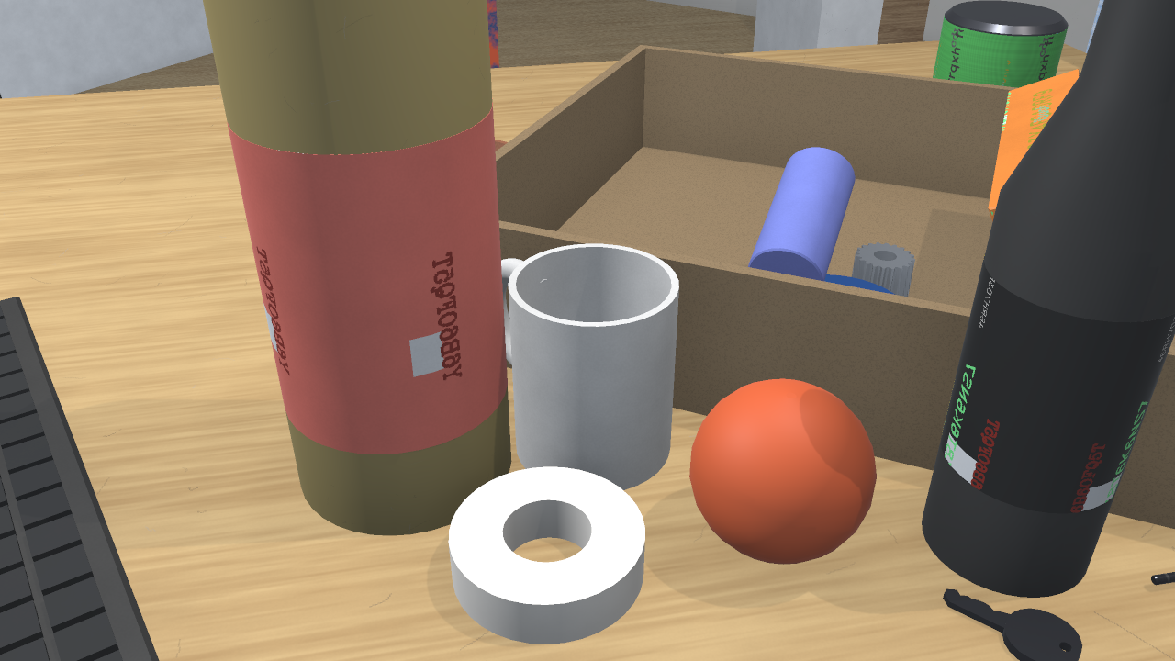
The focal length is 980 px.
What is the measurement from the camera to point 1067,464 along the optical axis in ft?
1.040

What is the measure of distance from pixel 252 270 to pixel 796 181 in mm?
307

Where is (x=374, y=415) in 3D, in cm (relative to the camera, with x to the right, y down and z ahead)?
(-7.5, 3.0, 34.6)

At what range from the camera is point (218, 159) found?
0.704 meters

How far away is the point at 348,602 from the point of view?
347 millimetres

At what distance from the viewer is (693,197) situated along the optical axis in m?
0.638

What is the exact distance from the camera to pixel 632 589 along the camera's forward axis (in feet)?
1.123

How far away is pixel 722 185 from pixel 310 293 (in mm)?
388

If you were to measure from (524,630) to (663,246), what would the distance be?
29.9 centimetres

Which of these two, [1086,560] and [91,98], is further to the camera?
[91,98]

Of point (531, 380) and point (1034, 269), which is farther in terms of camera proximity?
point (531, 380)

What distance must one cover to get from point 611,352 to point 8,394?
271 mm

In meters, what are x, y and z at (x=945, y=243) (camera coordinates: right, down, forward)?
(0.213, -0.052, 0.581)

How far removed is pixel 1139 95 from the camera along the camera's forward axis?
269 millimetres

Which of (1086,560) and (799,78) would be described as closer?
(1086,560)

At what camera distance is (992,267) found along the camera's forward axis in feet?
1.022

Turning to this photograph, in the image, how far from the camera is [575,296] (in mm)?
420
